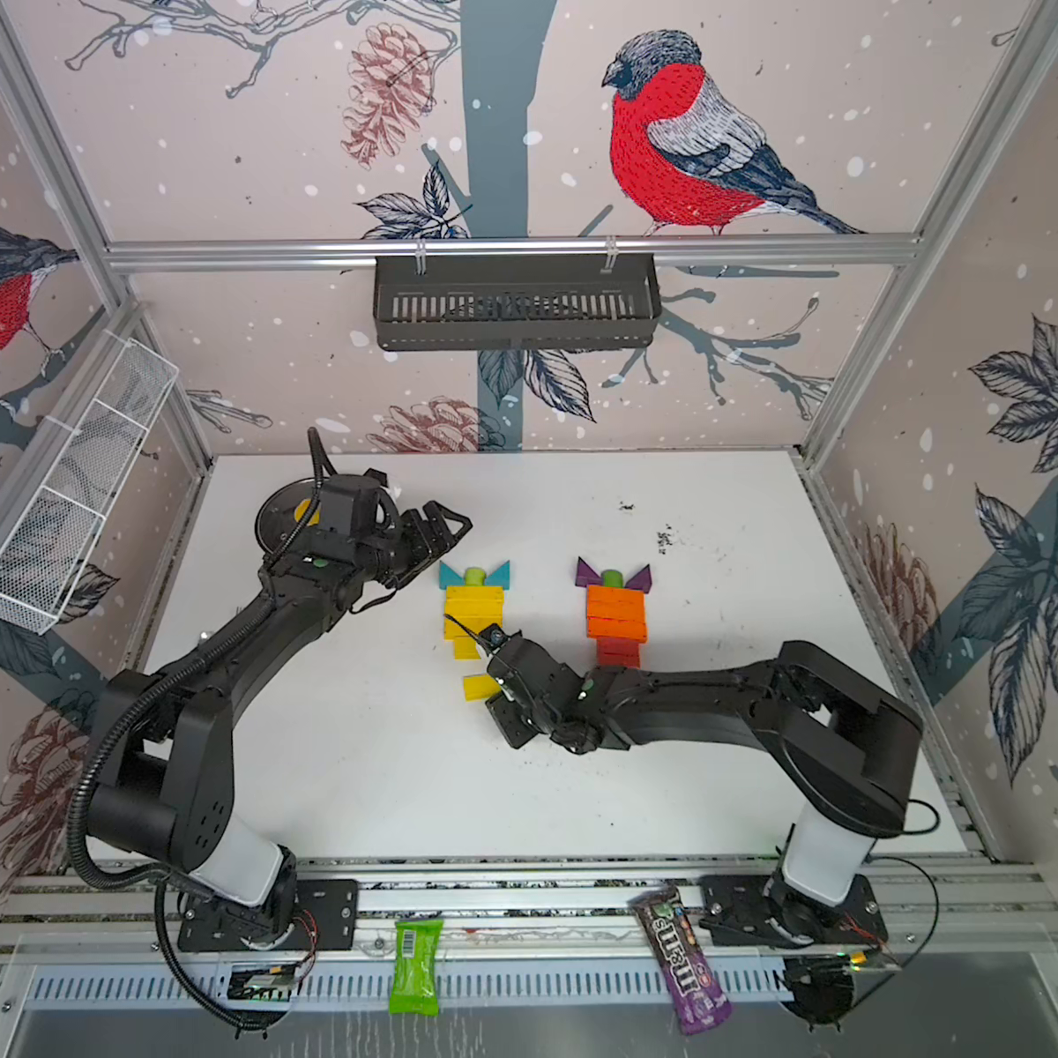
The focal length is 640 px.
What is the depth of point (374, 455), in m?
1.269
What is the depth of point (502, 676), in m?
0.714
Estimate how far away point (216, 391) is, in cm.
116.7
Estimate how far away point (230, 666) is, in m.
0.502
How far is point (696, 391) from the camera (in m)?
1.170
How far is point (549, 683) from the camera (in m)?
0.705
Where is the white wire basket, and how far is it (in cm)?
(56, 530), 84.3 cm
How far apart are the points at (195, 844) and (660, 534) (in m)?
0.863
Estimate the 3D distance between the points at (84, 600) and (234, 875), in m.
0.530
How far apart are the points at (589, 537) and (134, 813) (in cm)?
80.6
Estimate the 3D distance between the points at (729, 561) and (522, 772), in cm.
49.9
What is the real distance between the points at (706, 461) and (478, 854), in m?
0.811
